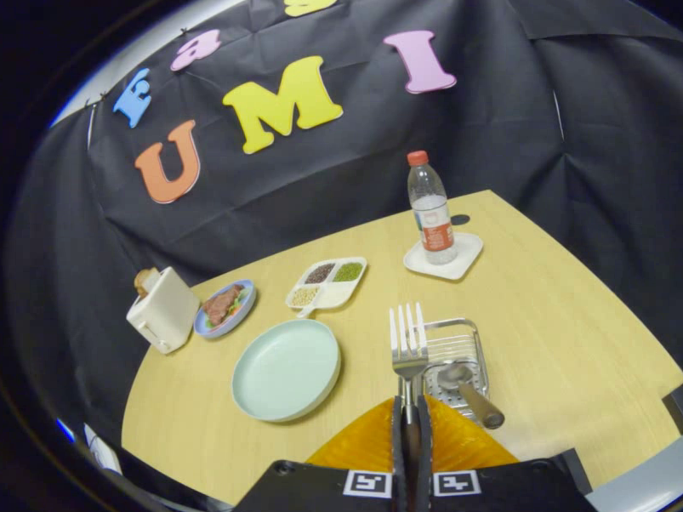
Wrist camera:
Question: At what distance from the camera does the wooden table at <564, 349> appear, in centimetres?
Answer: The wooden table at <564, 349> sits about 23.0 centimetres away.

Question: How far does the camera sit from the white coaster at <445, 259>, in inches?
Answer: 18.6 inches, roughly.

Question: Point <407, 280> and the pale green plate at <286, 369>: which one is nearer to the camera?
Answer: Looks like the pale green plate at <286, 369>.

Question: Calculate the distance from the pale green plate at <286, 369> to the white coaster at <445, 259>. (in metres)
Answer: My estimate is 0.354 metres.

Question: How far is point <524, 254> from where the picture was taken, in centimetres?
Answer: 41.4 centimetres or so.

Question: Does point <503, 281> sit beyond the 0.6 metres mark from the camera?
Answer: Nope.

